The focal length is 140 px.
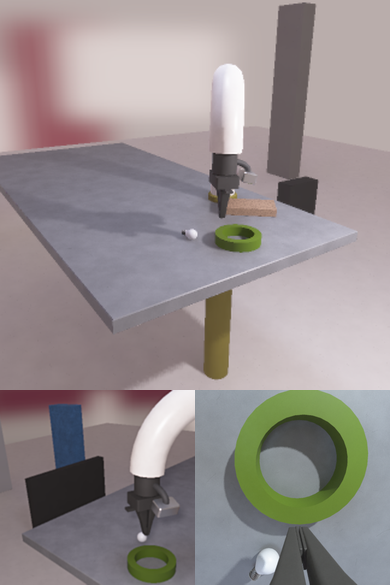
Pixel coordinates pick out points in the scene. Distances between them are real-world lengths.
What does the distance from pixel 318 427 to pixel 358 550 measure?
150 millimetres

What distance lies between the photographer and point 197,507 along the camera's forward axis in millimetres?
147

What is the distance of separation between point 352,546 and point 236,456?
0.16 m

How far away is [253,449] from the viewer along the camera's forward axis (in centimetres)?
11.3

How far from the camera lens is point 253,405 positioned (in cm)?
12.6

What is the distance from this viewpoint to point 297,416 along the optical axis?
11.4 cm

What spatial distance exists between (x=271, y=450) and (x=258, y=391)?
0.166ft

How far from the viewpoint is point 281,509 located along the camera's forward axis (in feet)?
0.42

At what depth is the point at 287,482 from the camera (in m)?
0.15

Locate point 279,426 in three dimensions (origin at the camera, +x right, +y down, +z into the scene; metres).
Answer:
(-0.012, -0.056, 0.133)

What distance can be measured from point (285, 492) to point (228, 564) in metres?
0.11

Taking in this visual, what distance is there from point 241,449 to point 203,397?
0.195 ft

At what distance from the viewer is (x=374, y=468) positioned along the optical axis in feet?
0.50

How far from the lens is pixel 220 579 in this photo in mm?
175

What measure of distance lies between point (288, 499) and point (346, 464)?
0.205 ft

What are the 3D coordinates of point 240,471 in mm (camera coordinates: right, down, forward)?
(-43, -13, 117)

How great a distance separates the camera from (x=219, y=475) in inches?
5.50

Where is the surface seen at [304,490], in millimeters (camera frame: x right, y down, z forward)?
(12, 3, 152)
